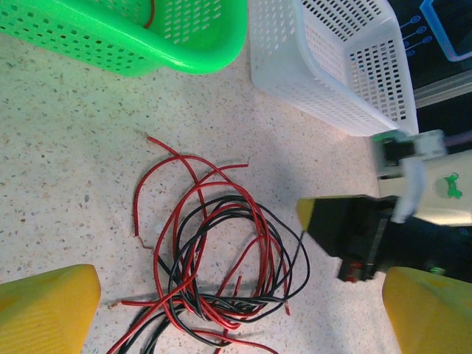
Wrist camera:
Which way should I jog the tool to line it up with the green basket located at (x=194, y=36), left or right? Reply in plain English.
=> Left!
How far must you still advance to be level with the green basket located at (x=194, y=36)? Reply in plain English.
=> Approx. 20.1 cm.
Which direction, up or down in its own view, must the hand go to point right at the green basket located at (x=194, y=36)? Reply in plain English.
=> Camera frame says up.
